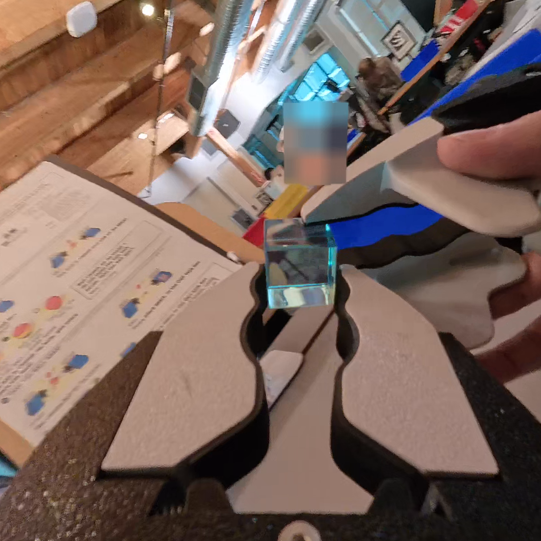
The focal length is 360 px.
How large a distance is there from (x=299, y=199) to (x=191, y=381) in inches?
79.85

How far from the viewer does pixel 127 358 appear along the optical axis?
8.7 cm

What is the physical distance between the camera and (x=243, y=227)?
393.5 centimetres

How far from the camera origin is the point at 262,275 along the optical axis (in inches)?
4.68

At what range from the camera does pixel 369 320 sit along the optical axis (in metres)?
0.094

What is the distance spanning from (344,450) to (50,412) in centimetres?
40.6

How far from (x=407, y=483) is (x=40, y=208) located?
617 mm

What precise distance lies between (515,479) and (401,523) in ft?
0.079

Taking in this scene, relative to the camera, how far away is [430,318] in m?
0.133

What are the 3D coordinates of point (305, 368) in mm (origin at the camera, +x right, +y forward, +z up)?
(47, 453, -128)

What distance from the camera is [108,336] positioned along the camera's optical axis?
0.424 metres

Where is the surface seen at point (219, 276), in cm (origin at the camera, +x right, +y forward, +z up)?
(-6.1, 46.4, -0.9)

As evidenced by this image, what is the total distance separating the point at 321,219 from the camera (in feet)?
0.426

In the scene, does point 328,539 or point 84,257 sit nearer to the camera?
point 328,539

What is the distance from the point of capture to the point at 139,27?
479.7 cm

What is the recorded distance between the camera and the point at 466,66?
4752 millimetres

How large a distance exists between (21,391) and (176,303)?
0.179m

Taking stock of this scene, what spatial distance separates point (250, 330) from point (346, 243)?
1.352 feet

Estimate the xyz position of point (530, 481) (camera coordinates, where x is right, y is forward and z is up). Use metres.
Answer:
(0.044, 0.054, -0.035)
